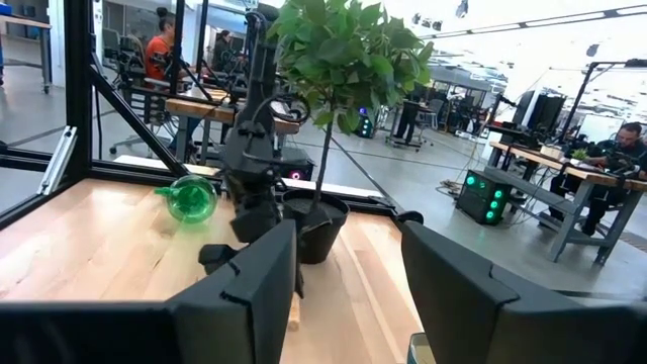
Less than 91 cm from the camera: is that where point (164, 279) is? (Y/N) Y
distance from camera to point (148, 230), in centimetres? 54.7 cm, roughly.
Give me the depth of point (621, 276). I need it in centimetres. The depth is 289.5 cm.
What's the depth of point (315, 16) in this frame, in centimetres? Close to 38.1 cm.
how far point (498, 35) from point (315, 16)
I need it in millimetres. Just about 5721 mm.
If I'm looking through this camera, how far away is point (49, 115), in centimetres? About 352.7 cm.
